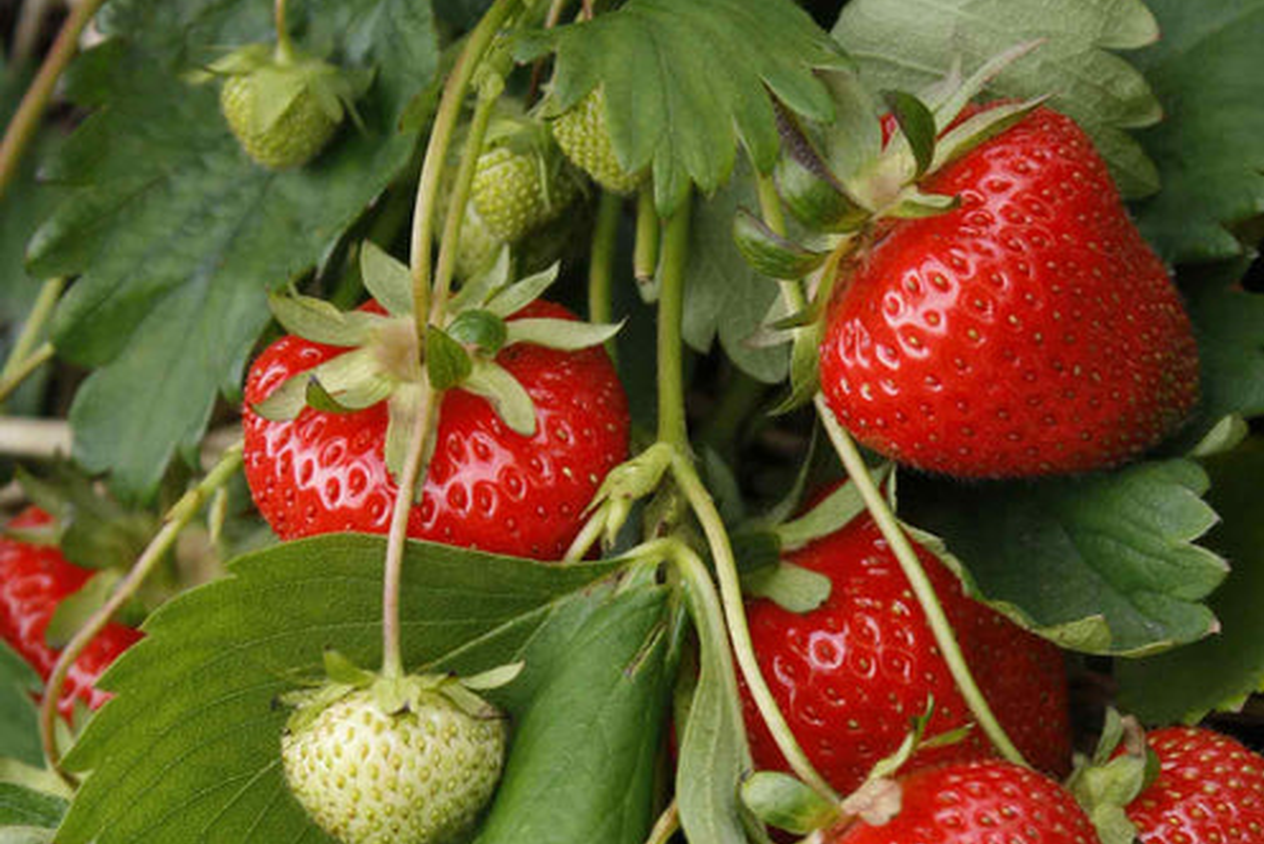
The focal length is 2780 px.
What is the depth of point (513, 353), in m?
0.270
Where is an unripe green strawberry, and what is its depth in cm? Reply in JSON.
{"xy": [393, 763], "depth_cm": 24.5}
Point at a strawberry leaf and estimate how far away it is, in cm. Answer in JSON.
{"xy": [197, 182], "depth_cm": 31.2}
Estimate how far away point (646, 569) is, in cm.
26.3
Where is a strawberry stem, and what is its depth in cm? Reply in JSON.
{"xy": [916, 582], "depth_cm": 25.7}
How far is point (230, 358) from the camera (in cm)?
30.3
